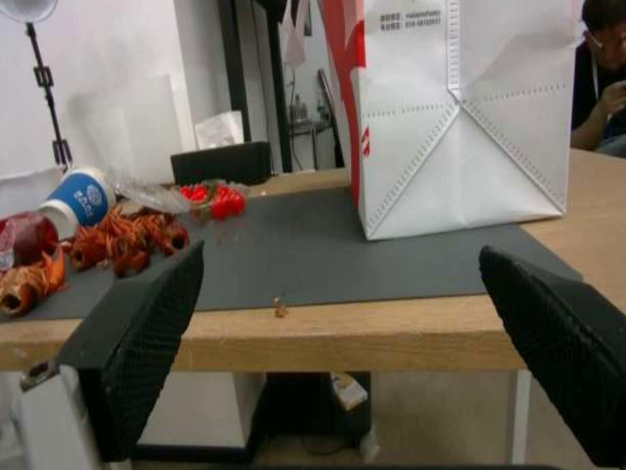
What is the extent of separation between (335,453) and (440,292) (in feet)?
3.549

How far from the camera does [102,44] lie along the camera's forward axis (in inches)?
35.66

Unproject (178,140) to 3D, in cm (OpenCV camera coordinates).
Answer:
(-36.4, -19.1, 88.7)

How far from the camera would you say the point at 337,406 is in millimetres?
1256

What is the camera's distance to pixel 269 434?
127.5cm

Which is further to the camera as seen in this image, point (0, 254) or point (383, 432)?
point (383, 432)

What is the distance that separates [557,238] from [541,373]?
0.813 feet

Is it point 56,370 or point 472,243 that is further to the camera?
point 472,243

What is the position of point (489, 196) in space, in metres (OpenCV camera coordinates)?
(0.176, -0.029, 0.329)

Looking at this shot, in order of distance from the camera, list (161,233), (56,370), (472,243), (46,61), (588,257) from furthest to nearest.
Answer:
(46,61), (161,233), (472,243), (588,257), (56,370)

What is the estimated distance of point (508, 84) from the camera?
0.309 meters

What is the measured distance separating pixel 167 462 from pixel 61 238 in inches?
39.19

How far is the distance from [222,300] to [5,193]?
496 mm

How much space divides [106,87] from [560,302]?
111.7 cm

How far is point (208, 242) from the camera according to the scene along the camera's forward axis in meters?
0.433

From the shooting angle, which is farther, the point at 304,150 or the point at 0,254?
the point at 304,150

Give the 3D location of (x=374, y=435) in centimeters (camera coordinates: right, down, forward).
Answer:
(22.3, 54.8, 119.1)

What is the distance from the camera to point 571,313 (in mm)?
80

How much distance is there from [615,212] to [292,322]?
32.7 centimetres

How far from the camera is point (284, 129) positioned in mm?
1524

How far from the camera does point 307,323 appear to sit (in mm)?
230

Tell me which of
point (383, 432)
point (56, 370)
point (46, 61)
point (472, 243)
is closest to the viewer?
point (56, 370)

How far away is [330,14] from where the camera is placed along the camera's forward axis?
0.398 meters
